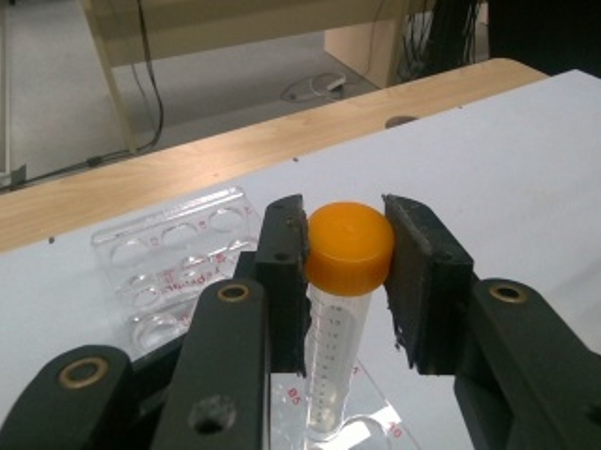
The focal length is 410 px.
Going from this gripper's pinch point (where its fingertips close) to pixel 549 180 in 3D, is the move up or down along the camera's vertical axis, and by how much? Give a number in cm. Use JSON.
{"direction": "up", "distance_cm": 3.9}

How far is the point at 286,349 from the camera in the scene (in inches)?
3.18

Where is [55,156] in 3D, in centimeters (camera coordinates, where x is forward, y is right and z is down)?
(154.2, -92.9, -26.0)

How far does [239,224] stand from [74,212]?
0.210 metres

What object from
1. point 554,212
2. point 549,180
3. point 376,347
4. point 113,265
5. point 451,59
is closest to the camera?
point 113,265

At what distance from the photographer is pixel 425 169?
351mm

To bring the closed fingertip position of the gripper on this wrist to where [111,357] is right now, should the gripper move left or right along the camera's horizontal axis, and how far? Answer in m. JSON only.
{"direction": "left", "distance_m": 0.039}

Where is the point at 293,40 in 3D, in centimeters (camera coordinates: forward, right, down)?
(232.3, -3.6, -105.7)

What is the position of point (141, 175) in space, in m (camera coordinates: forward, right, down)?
(0.378, -0.147, -0.046)

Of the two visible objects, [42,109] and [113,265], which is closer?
[113,265]

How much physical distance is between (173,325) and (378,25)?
1781mm

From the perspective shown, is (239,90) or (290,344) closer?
(290,344)

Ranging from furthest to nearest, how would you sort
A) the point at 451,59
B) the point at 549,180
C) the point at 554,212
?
the point at 451,59, the point at 549,180, the point at 554,212

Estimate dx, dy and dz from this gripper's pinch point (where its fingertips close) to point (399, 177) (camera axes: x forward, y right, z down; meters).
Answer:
(0.232, 0.073, -0.042)

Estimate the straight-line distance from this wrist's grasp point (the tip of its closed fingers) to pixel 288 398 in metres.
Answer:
0.059

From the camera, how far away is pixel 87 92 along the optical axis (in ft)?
6.283

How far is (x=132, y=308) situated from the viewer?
17.1 centimetres

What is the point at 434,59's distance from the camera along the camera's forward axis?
4.617 ft

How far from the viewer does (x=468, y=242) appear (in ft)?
0.952

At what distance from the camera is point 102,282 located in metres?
0.263

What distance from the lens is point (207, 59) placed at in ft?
7.019

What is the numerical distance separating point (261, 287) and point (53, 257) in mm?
261

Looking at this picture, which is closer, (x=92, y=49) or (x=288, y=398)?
(x=288, y=398)

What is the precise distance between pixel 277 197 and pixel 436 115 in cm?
20.6

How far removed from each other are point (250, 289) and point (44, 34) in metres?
3.058

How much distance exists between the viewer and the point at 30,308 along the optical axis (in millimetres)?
250

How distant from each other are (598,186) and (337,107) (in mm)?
266
